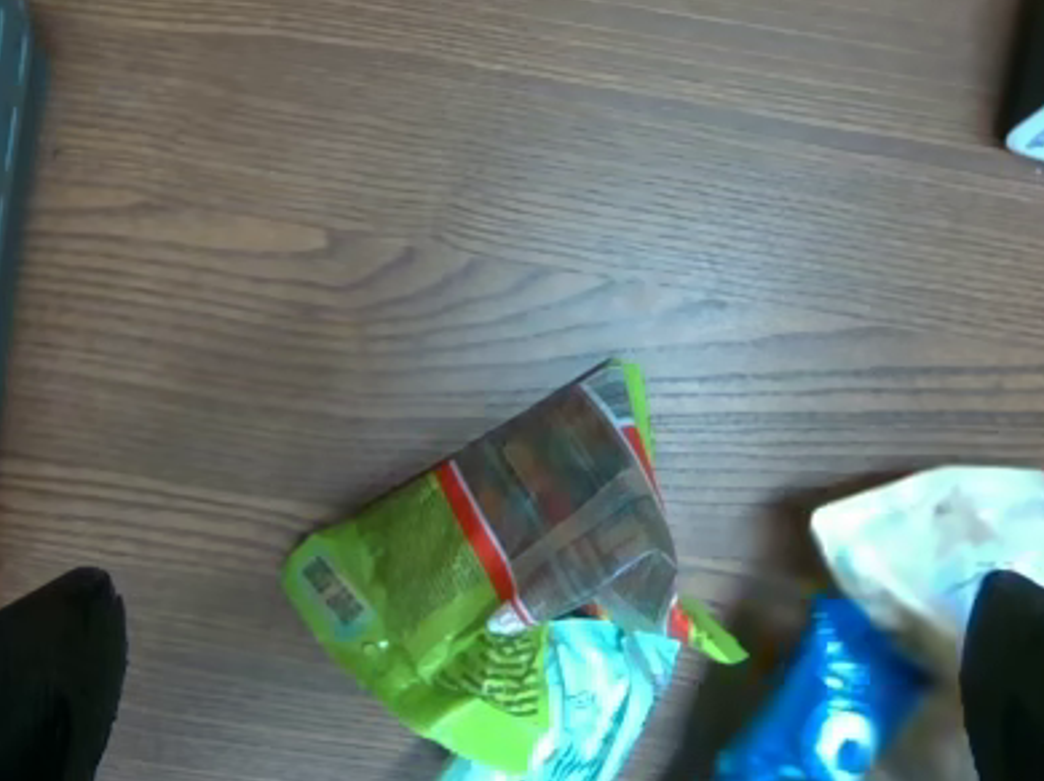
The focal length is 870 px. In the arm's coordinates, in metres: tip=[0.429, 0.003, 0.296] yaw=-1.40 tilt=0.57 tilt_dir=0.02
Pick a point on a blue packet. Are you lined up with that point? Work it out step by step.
Blue packet: pixel (852, 688)
Going straight down, the gripper lands at: (466, 463)
Gap right in the picture ≈ 0.148 m
Gap up in the picture ≈ -0.082 m
Picture right, in the arm's axes = (cos(yaw), sin(yaw)) = (cos(-1.40), sin(-1.40)) = (0.170, -0.985)
Picture up, in the arm's axes = (-sin(yaw), cos(yaw)) = (0.985, 0.170)
Move = gap right * picture right + gap up * picture up = 0.148 * (0.170, -0.985) + (-0.082) * (0.985, 0.170) = (-0.056, -0.160) m
New position = tip + move = (0.429, 0.003) + (-0.056, -0.160) = (0.373, -0.157) m
Length of the move = sqrt((-0.056)^2 + (-0.160)^2) = 0.170 m
Lined up (within 0.02 m)? 0.170 >= 0.02, so no
